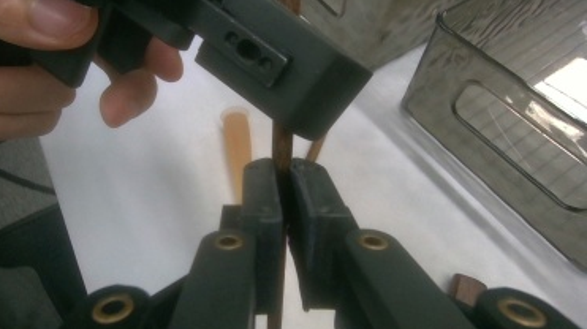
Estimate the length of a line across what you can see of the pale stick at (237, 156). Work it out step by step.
Real span ≈ 2.0 cm
Endpoints: (224, 158), (253, 155)
Span in the image = √((253 − 224)² + (158 − 155)²) = 29 px
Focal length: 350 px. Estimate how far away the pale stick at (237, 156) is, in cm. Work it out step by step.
Distance from the camera = focal length × real span / span in the image = 350 × 2.0 / 29 = 24.1 cm
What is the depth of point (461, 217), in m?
0.210
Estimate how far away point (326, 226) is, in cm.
6.7
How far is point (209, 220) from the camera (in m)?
0.221
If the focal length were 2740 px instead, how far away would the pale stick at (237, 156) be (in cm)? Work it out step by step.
Distance from the camera = focal length × real span / span in the image = 2740 × 2.0 / 29 = 189.0 cm
